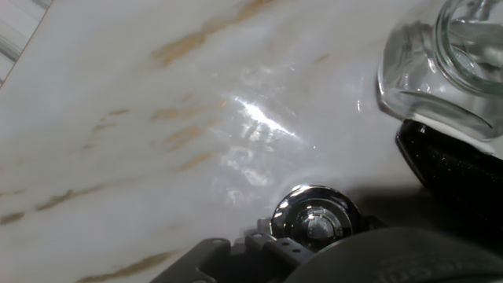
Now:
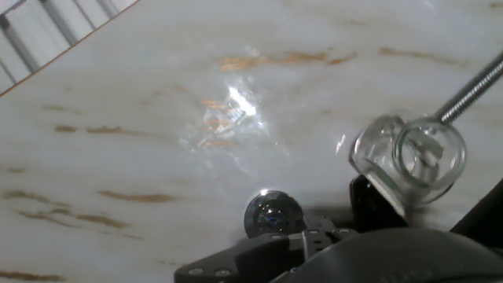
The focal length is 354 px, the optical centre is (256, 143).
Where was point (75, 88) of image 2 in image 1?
[6, 165]
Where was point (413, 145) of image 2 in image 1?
[461, 49]
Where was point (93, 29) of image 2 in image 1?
[1, 86]
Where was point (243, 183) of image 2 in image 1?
[252, 197]
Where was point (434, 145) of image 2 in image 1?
[492, 34]
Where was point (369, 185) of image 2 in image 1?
[423, 128]
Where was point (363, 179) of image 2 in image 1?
[411, 125]
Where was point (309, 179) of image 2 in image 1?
[336, 156]
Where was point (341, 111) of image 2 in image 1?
[341, 48]
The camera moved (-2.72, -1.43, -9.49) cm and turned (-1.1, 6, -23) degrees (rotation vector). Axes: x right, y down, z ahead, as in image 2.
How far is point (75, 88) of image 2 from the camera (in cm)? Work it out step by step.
Same point in image 1: (6, 165)
Lens distortion: small
Without the rotation = (6, 165) rotated by (1.1, -6, 23) degrees = (-40, 44)
Parallax in x = -40 − 75 = -115 px
Pixels from centre = -40 − 256 = -296 px
Depth = (focal length × move right − pixels from centre × move ahead) ÷ parallax = (354 × (-2.72) − (-296) × (-9.49)) ÷ (-115) = (-962.88 − 2809.04) ÷ (-115) = -3771.92 ÷ (-115) = 32.8 cm
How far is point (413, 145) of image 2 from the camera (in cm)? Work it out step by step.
Same point in image 1: (461, 49)
Lens distortion: small
Without the rotation = (461, 49) rotated by (1.1, -6, 23) degrees = (436, 123)
Parallax in x = 436 − 413 = 23 px
Pixels from centre = 436 − 256 = 180 px
Depth = (focal length × move right − pixels from centre × move ahead) ÷ parallax = (354 × (-2.72) − 180 × (-9.49)) ÷ 23 = (-962.88 − (-1708.2)) ÷ 23 = 745.32 ÷ 23 = 32.4 cm
